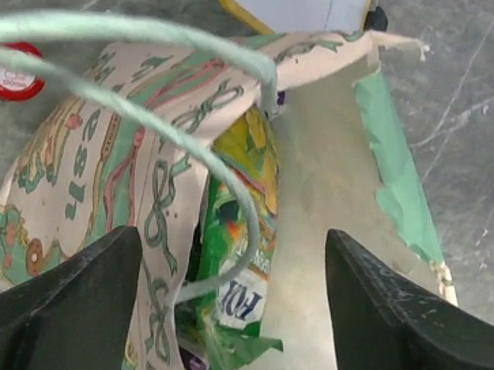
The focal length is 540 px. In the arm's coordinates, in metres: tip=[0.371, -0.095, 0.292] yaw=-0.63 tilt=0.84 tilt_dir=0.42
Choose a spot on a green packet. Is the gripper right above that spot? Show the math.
Green packet: pixel (219, 323)
Where the gripper would land: (77, 148)
Gap right in the picture: about 0.045 m
Gap up in the picture: about -0.086 m
Picture right, in the arm's axes = (cos(yaw), sin(yaw)) = (cos(-0.63), sin(-0.63)) = (0.808, -0.589)
Picture up, in the arm's axes = (-sin(yaw), cos(yaw)) = (0.589, 0.808)
Move = gap right * picture right + gap up * picture up = 0.045 * (0.808, -0.589) + (-0.086) * (0.589, 0.808) = (-0.014, -0.096) m
Goal = tip + move = (0.371, -0.095) + (-0.014, -0.096) = (0.357, -0.191) m
Length of the move = sqrt((-0.014)^2 + (-0.096)^2) = 0.097 m
Lined up (within 0.02 m)? 0.097 >= 0.02, so no
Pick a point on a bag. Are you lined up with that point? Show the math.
Bag: pixel (93, 173)
Where the gripper would land: (77, 148)
Gap right in the picture: about -0.027 m, ignoring height (the point only appears right of the landing spot because of the viewpoint)
Gap up in the picture: about 0.010 m, ignoring height (the point only appears below the landing spot because of the viewpoint)
Picture right, in the arm's axes = (cos(yaw), sin(yaw)) = (cos(-0.63), sin(-0.63)) = (0.808, -0.589)
Picture up, in the arm's axes = (-sin(yaw), cos(yaw)) = (0.589, 0.808)
Move = gap right * picture right + gap up * picture up = -0.027 * (0.808, -0.589) + 0.010 * (0.589, 0.808) = (-0.016, 0.024) m
Goal = tip + move = (0.371, -0.095) + (-0.016, 0.024) = (0.355, -0.071) m
Length of the move = sqrt((-0.016)^2 + 0.024^2) = 0.029 m
Lined up (within 0.02 m)? 0.029 >= 0.02, so no
